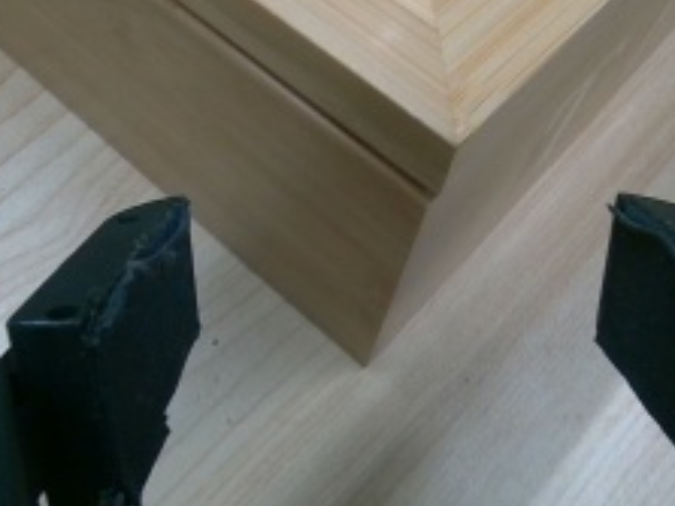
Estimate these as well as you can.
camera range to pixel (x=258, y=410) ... 5.9in
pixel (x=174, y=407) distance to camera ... 5.8in
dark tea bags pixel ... No dark tea bags visible
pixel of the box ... (x=322, y=34)
